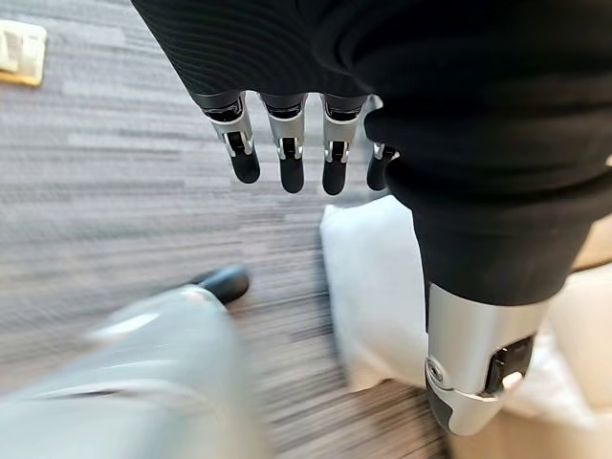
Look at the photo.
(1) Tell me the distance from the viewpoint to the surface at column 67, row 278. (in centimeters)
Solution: 47.9
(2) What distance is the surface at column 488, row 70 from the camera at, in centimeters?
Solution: 4.2
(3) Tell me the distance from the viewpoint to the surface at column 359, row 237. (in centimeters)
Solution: 53.9
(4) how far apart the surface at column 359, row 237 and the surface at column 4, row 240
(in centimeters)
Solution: 56.7
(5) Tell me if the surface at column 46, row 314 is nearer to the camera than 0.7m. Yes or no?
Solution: Yes.
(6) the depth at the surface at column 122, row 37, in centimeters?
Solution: 55.3
